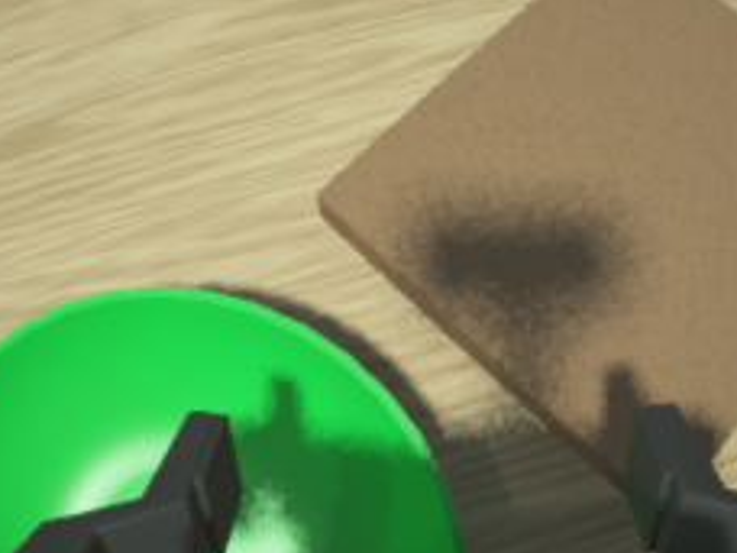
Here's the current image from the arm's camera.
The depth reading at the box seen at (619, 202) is 23.7 cm.
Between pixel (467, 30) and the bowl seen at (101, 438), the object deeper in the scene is pixel (467, 30).
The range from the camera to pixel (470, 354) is 24.2 cm.
